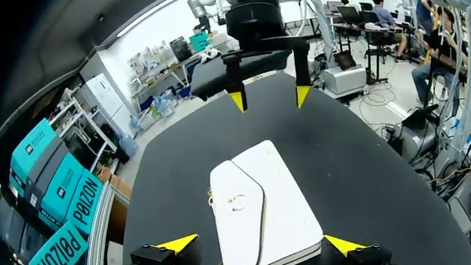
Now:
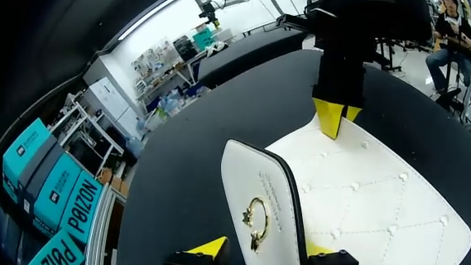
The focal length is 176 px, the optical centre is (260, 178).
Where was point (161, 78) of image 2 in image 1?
[155, 77]
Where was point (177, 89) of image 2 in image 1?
[171, 89]
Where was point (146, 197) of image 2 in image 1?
[149, 196]
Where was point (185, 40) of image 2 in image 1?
[182, 41]
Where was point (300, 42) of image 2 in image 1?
[285, 58]
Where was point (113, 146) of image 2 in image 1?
[107, 144]
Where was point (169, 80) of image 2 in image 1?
[163, 80]
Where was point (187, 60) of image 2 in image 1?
[182, 61]
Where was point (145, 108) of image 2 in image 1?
[138, 106]
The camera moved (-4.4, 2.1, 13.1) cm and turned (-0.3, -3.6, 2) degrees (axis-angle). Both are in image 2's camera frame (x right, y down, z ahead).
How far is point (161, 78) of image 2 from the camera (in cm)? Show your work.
Match in image 1: (155, 77)
Lens distortion: too large to triangulate
Depth ≈ 323.7 cm
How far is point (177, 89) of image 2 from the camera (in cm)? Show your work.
Match in image 1: (171, 89)
Lens distortion: too large to triangulate
Depth ≈ 340.9 cm
